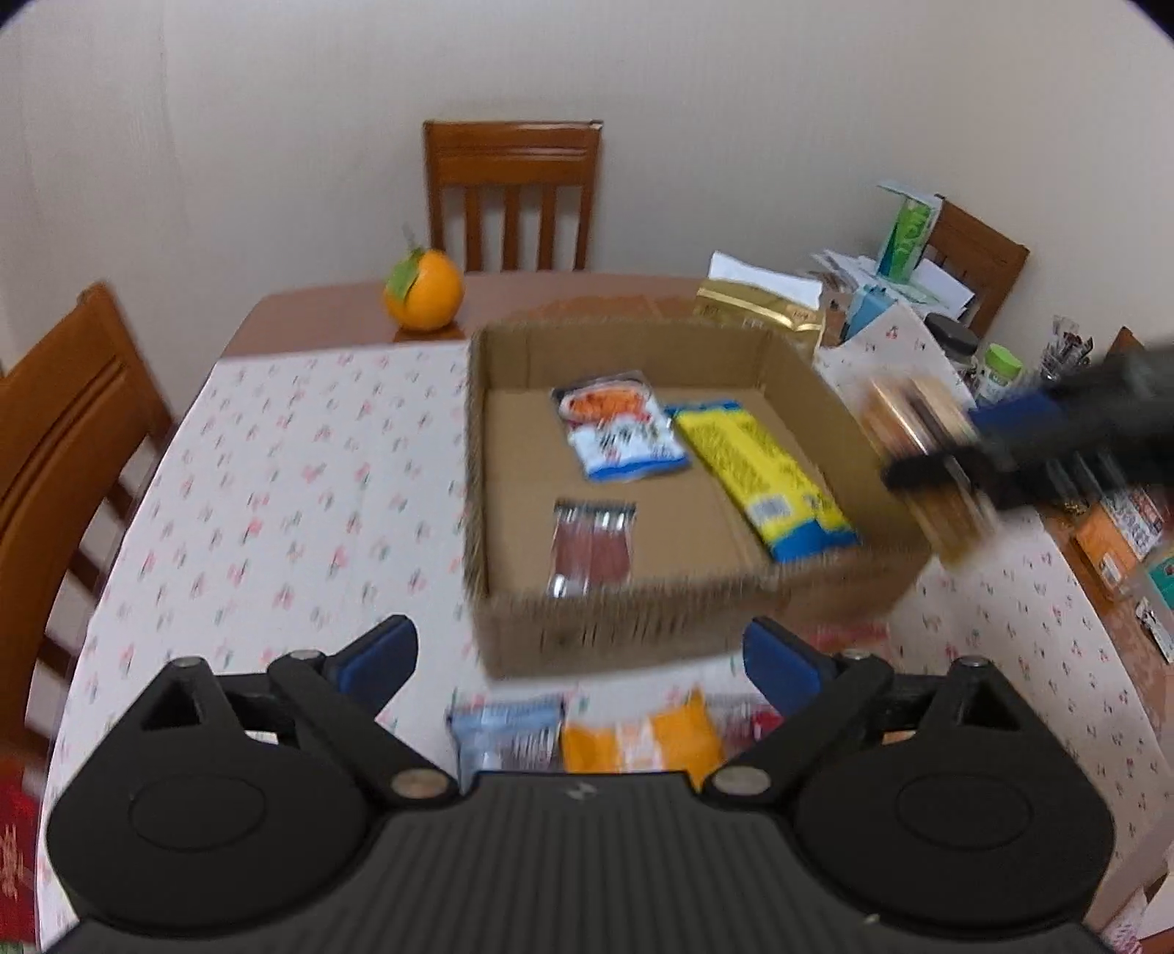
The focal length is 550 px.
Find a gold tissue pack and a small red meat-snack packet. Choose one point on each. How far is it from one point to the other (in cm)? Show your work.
Gold tissue pack: pixel (759, 312), depth ≈ 48.8 cm
Small red meat-snack packet: pixel (589, 547), depth ≈ 31.6 cm
Offset in the image plane ≈ 26.4 cm
Depth offset = 48.8 - 31.6 = 17.2 cm
Distance = √(offset in the image plane² + depth offset²) = √(26.4² + 17.2²) = 31.5 cm
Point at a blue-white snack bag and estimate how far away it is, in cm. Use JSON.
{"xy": [621, 430], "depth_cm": 38.2}
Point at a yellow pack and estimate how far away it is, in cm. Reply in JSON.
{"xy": [761, 470], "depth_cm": 35.0}
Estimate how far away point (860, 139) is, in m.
1.067
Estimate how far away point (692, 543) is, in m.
0.325
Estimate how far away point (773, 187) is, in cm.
116.8
